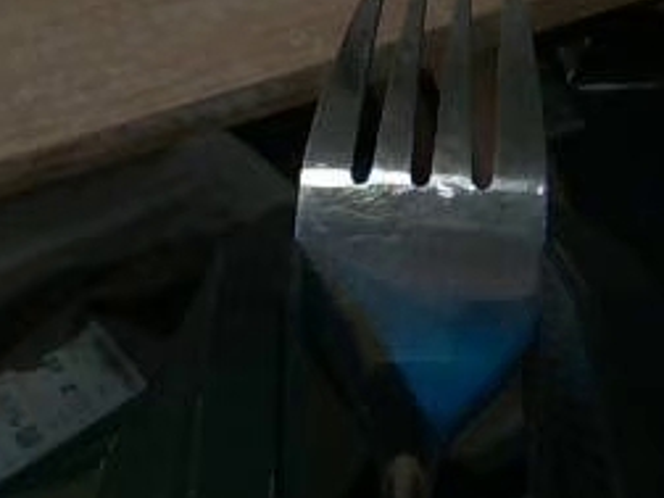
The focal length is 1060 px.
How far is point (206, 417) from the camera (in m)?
0.076
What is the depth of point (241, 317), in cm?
8.6
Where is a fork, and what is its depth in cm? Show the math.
Pixel: (422, 249)
Opposite edges: (320, 354), (520, 354)
Apparent size = 520 - 320 = 200 px
Physical size ≈ 1.8 cm
Distance = focal length * physical size / apparent size = 1060 * 1.8 / 200 = 9.5 cm
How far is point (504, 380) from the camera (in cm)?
9.2
